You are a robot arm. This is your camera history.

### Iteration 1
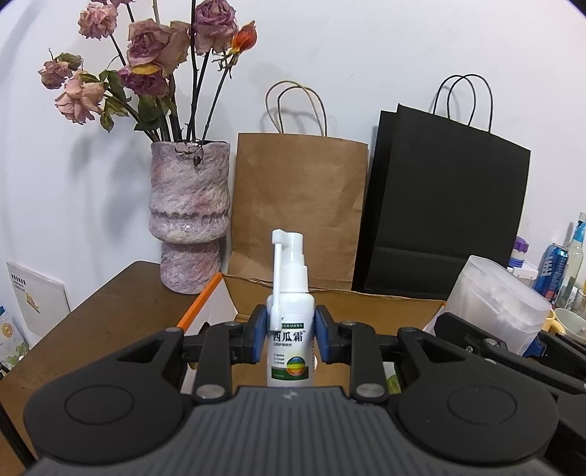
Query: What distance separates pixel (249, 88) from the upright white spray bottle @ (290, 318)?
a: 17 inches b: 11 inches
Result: a
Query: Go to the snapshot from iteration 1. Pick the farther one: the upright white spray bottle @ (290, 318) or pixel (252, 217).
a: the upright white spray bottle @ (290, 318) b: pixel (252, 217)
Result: b

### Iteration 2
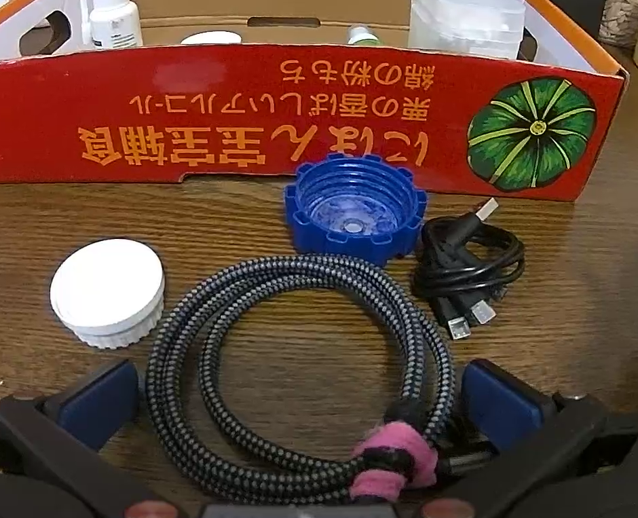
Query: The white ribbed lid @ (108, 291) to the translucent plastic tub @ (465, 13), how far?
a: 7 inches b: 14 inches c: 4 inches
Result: a
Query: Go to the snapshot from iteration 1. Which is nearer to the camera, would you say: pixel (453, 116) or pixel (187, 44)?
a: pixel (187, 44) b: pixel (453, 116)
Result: a
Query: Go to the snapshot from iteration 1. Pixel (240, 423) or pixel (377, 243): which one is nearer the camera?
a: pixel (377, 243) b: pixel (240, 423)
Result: b

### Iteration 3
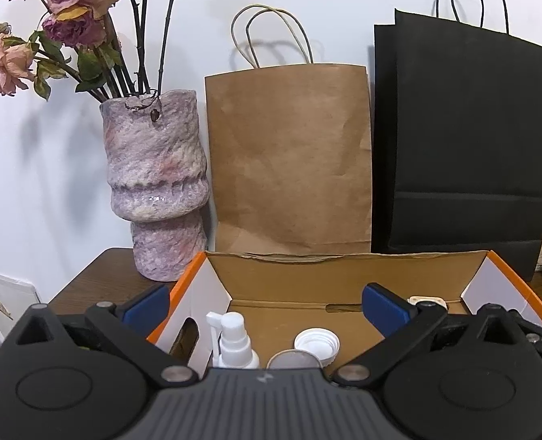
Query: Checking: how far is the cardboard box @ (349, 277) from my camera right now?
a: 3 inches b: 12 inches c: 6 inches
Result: b
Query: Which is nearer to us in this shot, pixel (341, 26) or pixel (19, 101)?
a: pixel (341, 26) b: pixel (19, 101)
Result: a
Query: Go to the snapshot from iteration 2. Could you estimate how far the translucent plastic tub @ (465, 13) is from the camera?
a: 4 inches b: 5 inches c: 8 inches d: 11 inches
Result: c
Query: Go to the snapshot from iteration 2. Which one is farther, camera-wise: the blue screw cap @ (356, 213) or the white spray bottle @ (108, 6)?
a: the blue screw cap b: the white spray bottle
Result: b
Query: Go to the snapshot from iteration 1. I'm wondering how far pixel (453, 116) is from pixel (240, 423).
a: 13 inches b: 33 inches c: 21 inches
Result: c
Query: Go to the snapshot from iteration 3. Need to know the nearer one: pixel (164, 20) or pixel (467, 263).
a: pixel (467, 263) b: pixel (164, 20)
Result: a
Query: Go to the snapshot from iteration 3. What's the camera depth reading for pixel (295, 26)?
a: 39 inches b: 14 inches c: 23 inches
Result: b
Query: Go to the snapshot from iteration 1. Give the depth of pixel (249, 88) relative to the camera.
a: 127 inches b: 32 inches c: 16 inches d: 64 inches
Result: c
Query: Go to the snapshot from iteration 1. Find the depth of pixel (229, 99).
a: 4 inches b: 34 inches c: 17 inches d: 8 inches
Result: c
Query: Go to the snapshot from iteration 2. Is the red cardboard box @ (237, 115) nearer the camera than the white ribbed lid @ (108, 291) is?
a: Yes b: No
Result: b
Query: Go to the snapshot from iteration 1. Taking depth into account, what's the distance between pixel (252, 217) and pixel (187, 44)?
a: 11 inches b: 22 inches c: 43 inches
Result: a
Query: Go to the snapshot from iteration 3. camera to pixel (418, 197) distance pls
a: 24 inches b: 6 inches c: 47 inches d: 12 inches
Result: d
